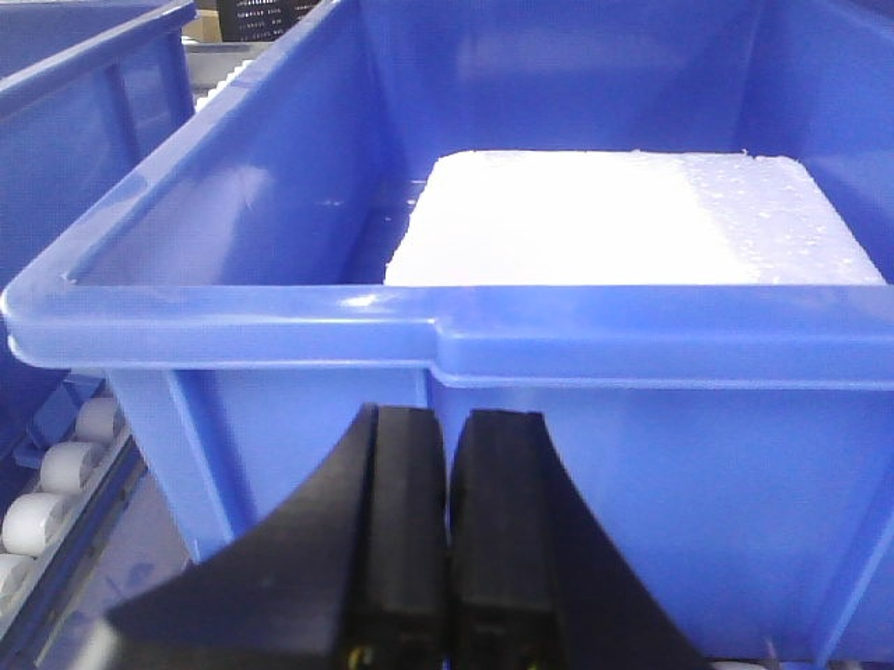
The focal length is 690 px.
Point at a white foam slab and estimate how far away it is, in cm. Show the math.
Location: (629, 217)
Endpoints: (409, 219), (839, 217)
Size in the image = √((839 - 409)² + (219 - 217)²) = 430 px
Real size ≈ 24.3 cm
Depth = focal length · real size / size in the image = 690 · 24.3 / 430 = 39.0 cm
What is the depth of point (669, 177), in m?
0.45
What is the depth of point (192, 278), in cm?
24.4
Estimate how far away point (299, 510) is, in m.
0.08
